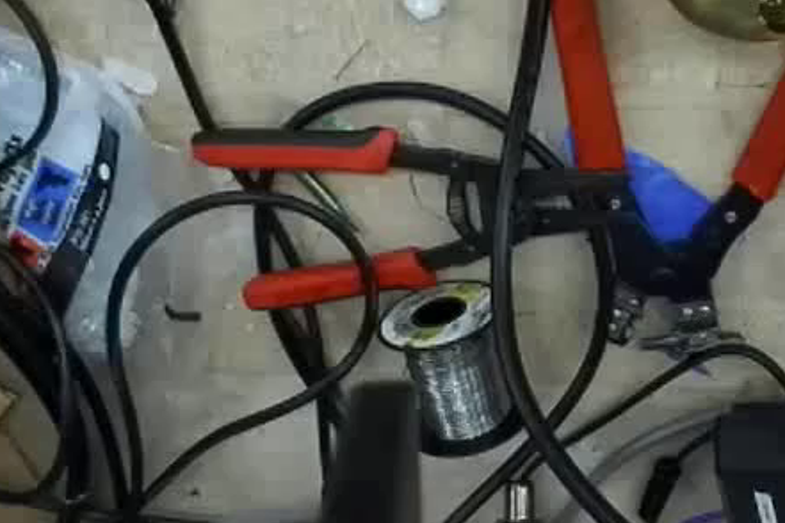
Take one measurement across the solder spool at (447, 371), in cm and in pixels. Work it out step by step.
Actual size ≈ 7.1 cm
Endpoints: (429, 289), (465, 454)
Apparent size = √((465 - 429)² + (454 - 289)²) = 169 px
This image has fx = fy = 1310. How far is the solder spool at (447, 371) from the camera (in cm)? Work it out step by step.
Distance from the camera = focal length · actual size / apparent size = 1310 · 7.1 / 169 = 55.0 cm
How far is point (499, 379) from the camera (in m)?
0.543
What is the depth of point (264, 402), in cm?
60.3
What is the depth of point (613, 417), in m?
0.574
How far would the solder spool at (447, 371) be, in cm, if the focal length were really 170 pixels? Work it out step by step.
Distance from the camera = focal length · actual size / apparent size = 170 · 7.1 / 169 = 7.1 cm
